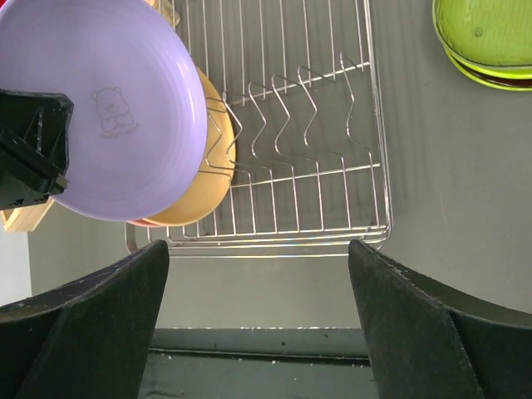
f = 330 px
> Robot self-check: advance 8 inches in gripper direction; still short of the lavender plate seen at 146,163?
No.
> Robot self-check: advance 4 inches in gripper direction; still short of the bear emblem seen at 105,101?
Yes.
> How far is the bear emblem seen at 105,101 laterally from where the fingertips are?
Left: 14.0 centimeters.
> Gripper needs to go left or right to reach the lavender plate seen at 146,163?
Left.
